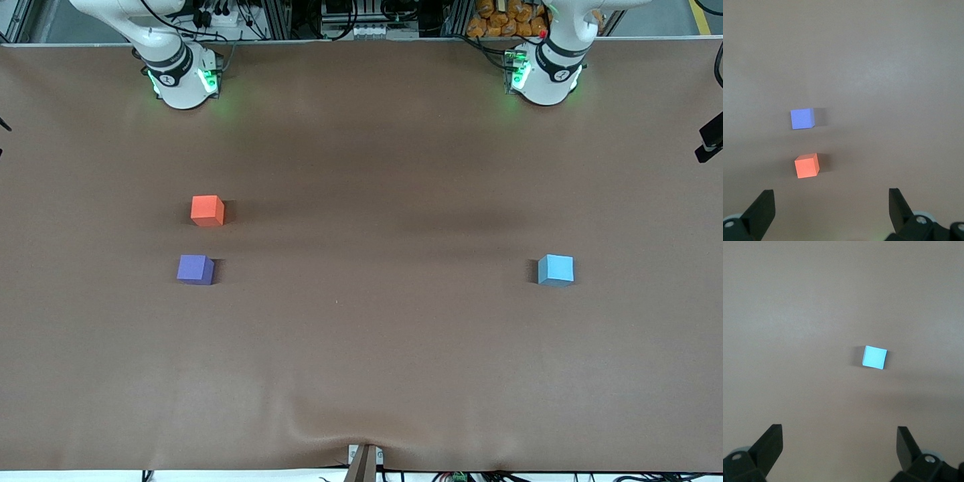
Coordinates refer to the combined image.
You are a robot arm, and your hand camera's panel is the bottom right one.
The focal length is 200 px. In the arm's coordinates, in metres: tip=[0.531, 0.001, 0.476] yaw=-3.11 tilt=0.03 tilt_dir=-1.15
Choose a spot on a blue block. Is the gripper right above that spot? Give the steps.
Blue block: pixel (874, 357)
Going straight down, the gripper lands at: (851, 374)
Error right in the picture ≈ 0.072 m
Error up in the picture ≈ 0.056 m
Picture right, in the arm's axes = (cos(yaw), sin(yaw)) = (cos(-3.11), sin(-3.11)) = (-1.000, -0.032)
Picture up, in the arm's axes = (-sin(yaw), cos(yaw)) = (0.032, -1.000)
Move = error right × picture right + error up × picture up = 0.072 × (-1.000, -0.032) + 0.056 × (0.032, -1.000) = (-0.070, -0.058) m
Goal = tip + move = (0.531, 0.001) + (-0.070, -0.058) = (0.461, -0.057) m
Distance to move = √((-0.070)² + (-0.058)²) = 0.091 m
Lined up (within 0.02 m)? 0.091 ≥ 0.02, so no
